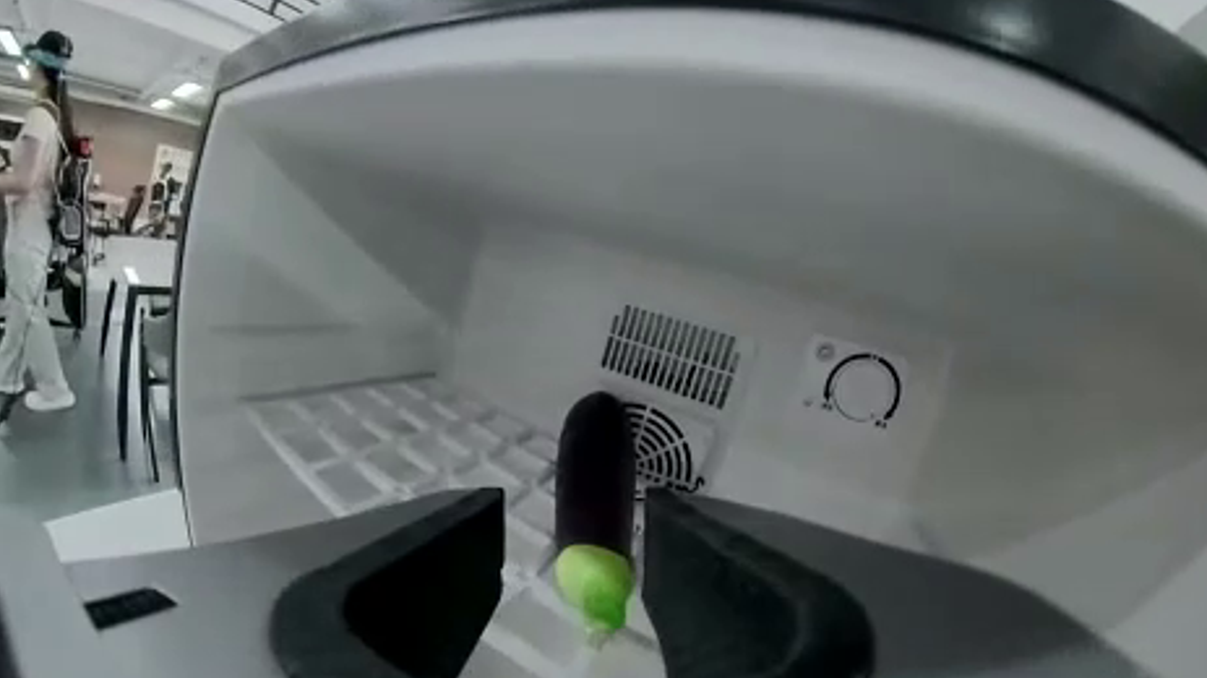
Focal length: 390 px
Q: With the gripper opened to 8.8 cm, will the vent seen at 692,361 fit between the fingers?
1: No 2: Yes
A: 2: Yes
Q: Length of the vent seen at 692,361 (longest side)?
1: 5.2 cm 2: 14.5 cm 3: 8.7 cm 4: 24.1 cm
A: 3: 8.7 cm
